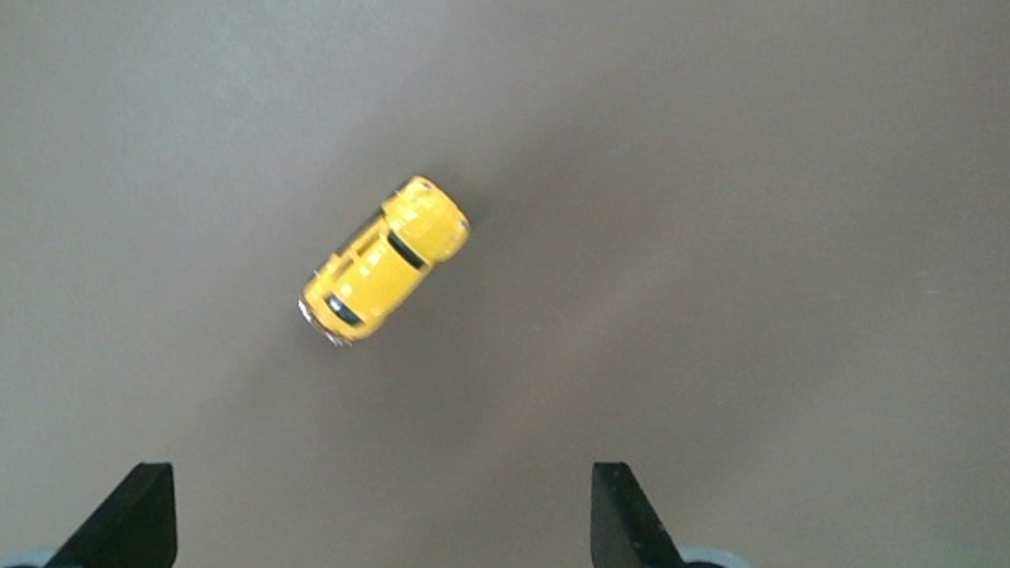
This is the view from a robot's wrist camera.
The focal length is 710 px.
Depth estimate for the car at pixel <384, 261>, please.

399mm.

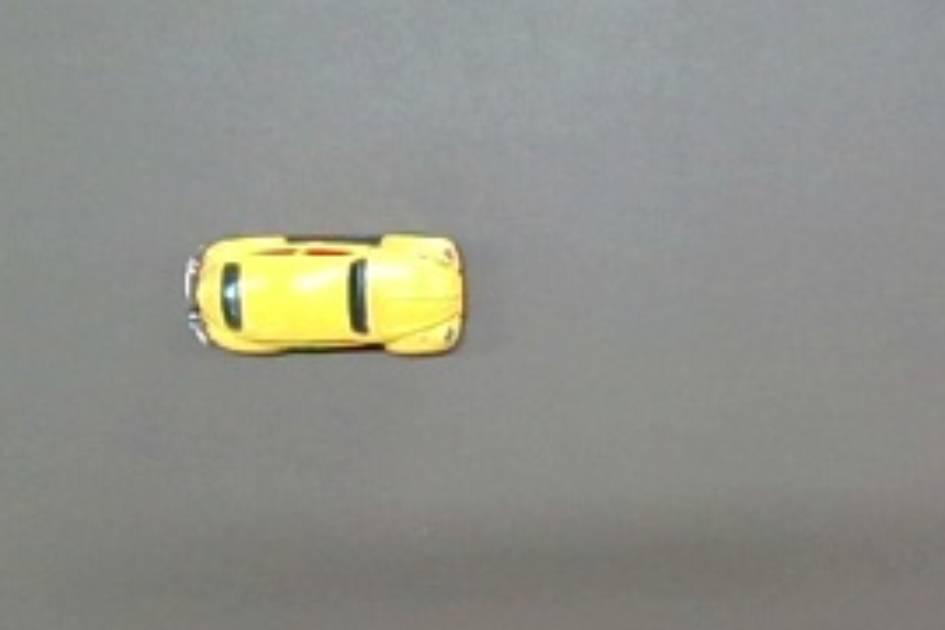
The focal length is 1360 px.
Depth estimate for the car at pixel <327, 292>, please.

530mm.

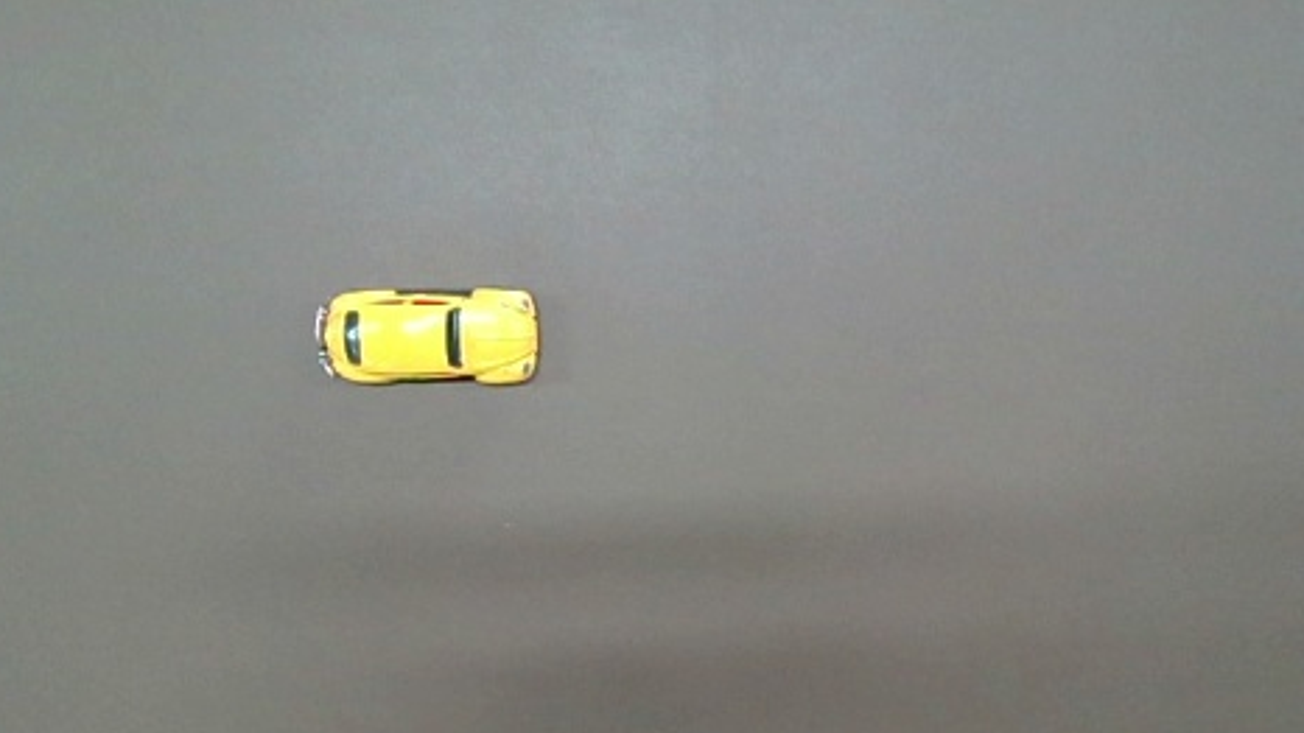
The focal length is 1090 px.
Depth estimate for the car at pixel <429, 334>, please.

531mm.

